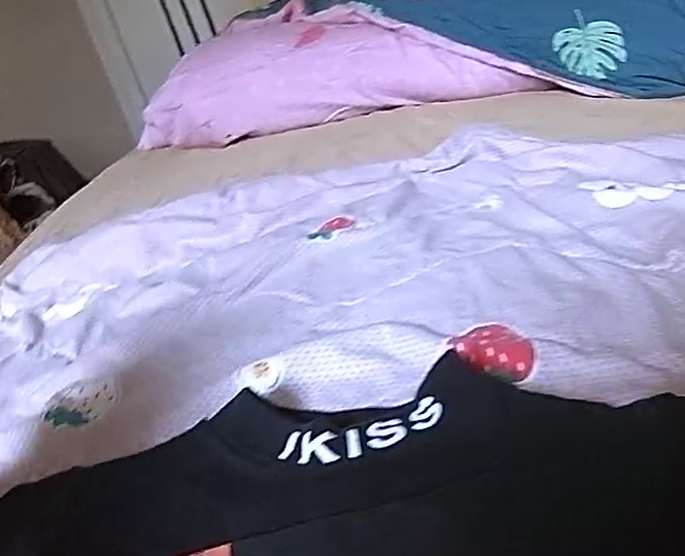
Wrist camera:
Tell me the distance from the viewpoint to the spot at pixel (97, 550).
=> 30.8 centimeters
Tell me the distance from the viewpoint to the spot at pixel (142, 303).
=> 58.8 centimeters
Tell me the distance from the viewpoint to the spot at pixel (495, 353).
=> 37.3 centimeters
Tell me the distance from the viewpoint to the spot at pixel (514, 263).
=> 47.1 centimeters
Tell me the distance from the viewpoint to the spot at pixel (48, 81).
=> 281.5 centimeters
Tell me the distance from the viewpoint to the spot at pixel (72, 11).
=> 308.0 centimeters
